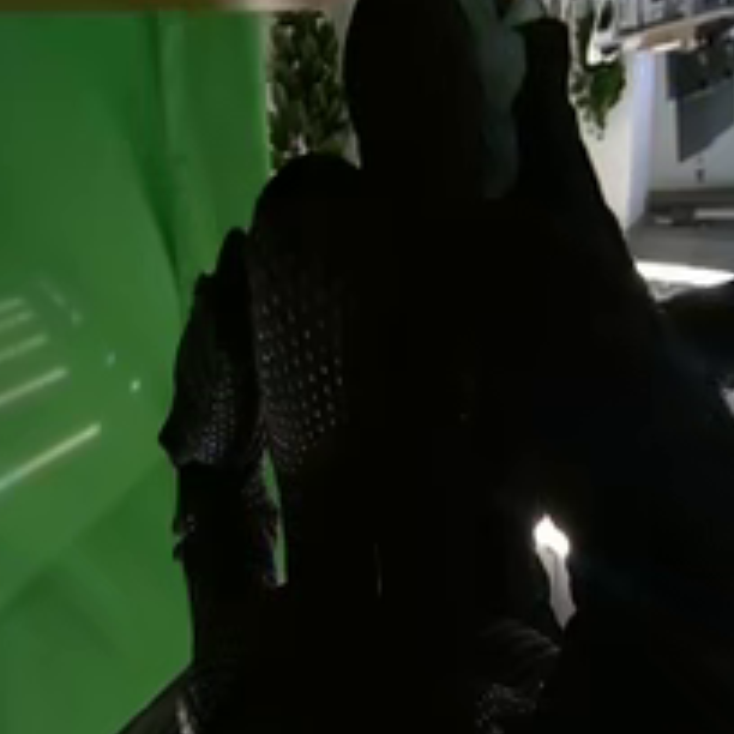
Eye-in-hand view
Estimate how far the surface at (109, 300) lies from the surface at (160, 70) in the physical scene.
Roughly 40.4 centimetres
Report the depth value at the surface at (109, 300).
Roughly 112.2 centimetres
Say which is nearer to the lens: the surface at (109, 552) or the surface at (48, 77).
The surface at (48, 77)
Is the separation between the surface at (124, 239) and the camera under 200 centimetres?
Yes
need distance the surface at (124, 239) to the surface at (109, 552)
Roughly 51.3 centimetres
